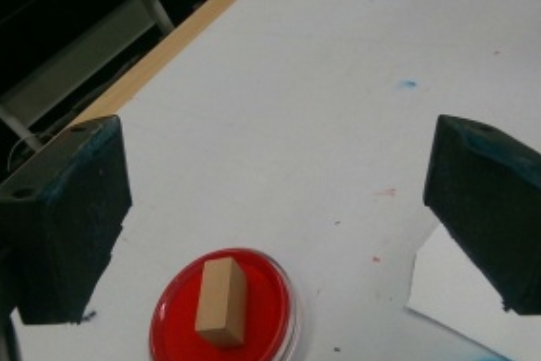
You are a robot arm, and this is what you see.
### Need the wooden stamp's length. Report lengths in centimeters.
4.0 cm

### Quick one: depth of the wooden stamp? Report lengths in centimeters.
18.5 cm

